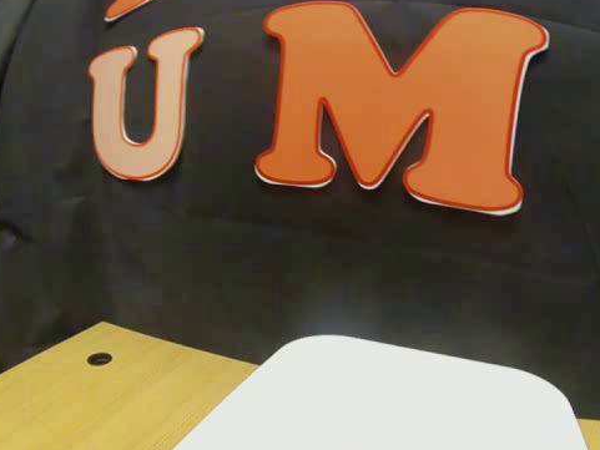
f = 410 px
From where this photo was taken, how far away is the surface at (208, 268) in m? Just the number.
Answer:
0.659
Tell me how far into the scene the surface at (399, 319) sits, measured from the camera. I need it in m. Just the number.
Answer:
0.537
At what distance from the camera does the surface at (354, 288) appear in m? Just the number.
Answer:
0.552
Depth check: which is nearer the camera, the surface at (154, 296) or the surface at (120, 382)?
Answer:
surface at (120, 382)
